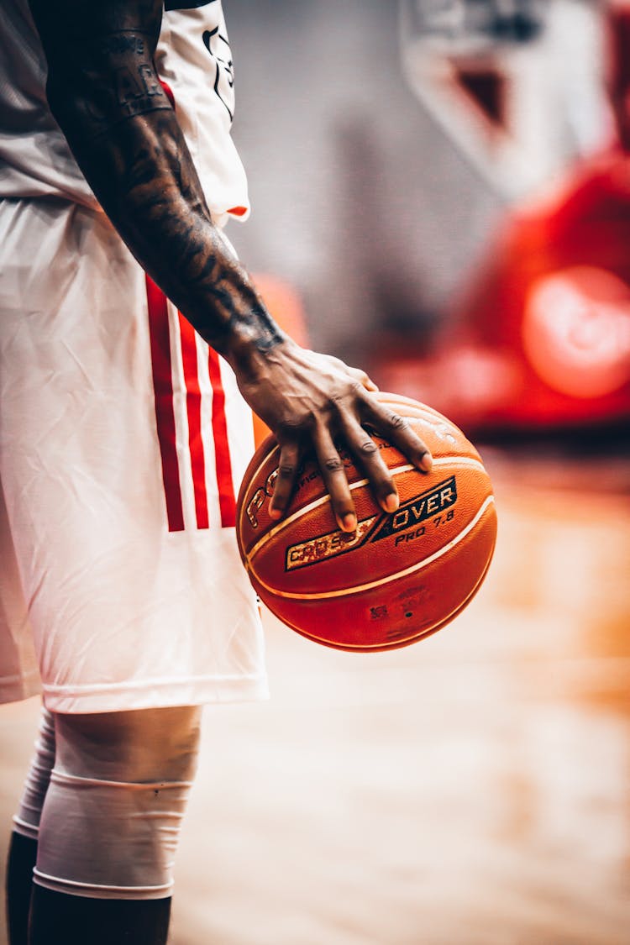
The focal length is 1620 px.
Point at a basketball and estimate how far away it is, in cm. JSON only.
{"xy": [381, 546], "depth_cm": 149.6}
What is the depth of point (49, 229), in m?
1.496
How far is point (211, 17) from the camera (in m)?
1.547
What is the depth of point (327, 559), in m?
1.501
